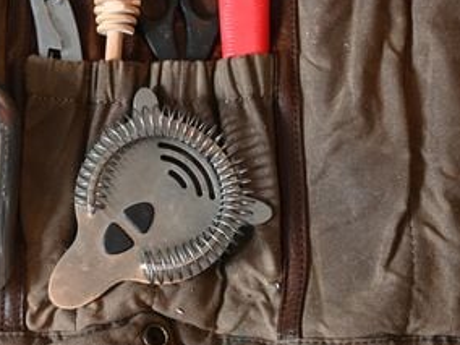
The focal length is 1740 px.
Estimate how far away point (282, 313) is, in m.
0.971
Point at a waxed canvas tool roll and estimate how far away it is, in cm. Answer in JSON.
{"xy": [339, 125], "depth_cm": 97.5}
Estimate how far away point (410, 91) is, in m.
0.985
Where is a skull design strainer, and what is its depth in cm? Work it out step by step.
Location: (153, 204)
Edge pixels: (54, 303), (219, 140)
Apparent size = √((219 - 54)² + (303 - 140)²) = 232 px
Real size ≈ 12.8 cm
Depth = focal length × real size / apparent size = 1740 × 12.8 / 232 = 96.0 cm
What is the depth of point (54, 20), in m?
1.006
